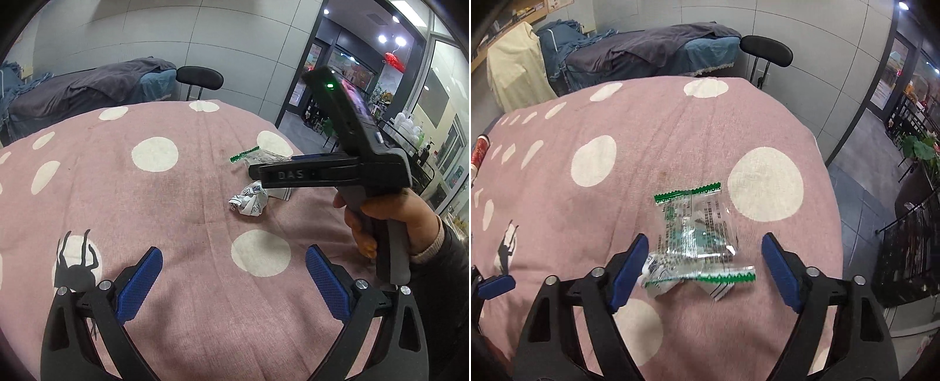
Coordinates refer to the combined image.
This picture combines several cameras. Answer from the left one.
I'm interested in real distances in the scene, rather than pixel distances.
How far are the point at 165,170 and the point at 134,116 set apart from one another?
16.7cm

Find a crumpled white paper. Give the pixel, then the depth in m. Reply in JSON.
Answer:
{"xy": [249, 201], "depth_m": 0.224}

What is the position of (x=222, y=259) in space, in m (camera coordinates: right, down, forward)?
(-0.014, 0.068, 0.185)

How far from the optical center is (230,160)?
0.254 m

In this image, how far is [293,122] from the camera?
3.392m

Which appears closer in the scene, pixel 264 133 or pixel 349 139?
pixel 349 139

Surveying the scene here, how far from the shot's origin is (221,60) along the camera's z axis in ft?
3.046

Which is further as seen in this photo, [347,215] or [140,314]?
[347,215]

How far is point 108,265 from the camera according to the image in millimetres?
116

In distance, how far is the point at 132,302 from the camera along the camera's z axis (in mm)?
68

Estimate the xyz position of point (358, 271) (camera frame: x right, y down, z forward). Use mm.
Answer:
(141, 86, 159)

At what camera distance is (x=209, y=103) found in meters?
0.365

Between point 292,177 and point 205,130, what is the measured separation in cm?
20.4

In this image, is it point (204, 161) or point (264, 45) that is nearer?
point (204, 161)

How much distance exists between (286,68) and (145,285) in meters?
1.287

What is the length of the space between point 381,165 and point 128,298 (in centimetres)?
16.3

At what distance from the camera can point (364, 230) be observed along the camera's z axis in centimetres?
13.4

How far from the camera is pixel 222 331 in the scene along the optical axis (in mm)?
109

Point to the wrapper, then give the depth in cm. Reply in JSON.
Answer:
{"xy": [249, 153], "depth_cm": 27.4}
